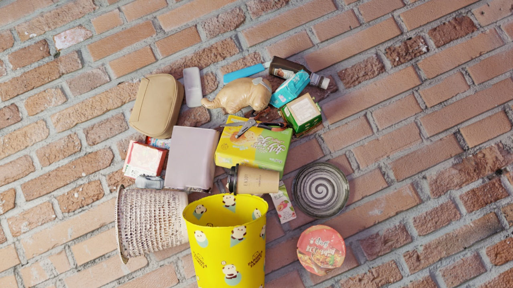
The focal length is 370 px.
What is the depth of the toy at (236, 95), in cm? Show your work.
Edge pixels: (200, 100), (271, 93)
True size parallel to the image plane ≈ 22.6 cm
Size in pixels = sqrt((271 - 200)^2 + (100 - 93)^2) = 71 px
Depth = focal length * true size / size in pixels = 370 * 22.6 / 71 = 117.8 cm
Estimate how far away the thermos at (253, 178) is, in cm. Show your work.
Edge pixels: (227, 178), (279, 181)
True size parallel to the image plane ≈ 14.7 cm
Size in pixels = sqrt((279 - 227)^2 + (181 - 178)^2) = 52 px
Depth = focal length * true size / size in pixels = 370 * 14.7 / 52 = 104.6 cm
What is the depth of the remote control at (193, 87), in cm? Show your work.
Edge pixels: (190, 67), (195, 107)
True size parallel to the image plane ≈ 13.4 cm
Size in pixels = sqrt((195 - 190)^2 + (107 - 67)^2) = 40 px
Depth = focal length * true size / size in pixels = 370 * 13.4 / 40 = 124.0 cm
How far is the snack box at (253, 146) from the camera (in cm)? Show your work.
Edge pixels: (219, 139), (287, 154)
True size parallel to the image plane ≈ 21.2 cm
Size in pixels = sqrt((287 - 219)^2 + (154 - 139)^2) = 70 px
Depth = focal length * true size / size in pixels = 370 * 21.2 / 70 = 112.1 cm
